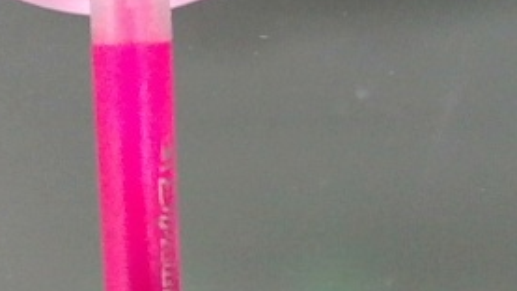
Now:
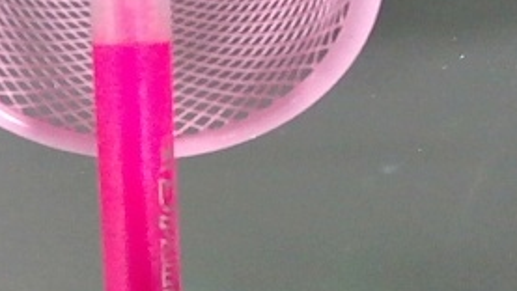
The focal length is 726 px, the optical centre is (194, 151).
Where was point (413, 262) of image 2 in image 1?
[388, 196]
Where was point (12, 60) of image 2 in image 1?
out of view
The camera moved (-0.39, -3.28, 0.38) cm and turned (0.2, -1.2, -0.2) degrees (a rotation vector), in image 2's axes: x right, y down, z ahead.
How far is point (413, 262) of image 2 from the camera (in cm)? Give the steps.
In image 1: (388, 196)
Lens distortion: small
Without the rotation = (388, 196) rotated by (-0.2, 1.2, 0.2) degrees = (404, 200)
Shift in y = 200 - 262 = -62 px
Pixels from centre = 200 - 151 = 49 px
Depth = (focal length * move down - pixels from centre * move ahead) / shift = (726 * (-3.28) - 49 * 0.38) / (-62) = (-2381.28 - 18.62) / (-62) = -2399.9 / (-62) = 38.7 cm
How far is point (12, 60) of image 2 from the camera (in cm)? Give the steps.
In image 1: out of view, so can't triangulate
Depth ~ 16.1 cm
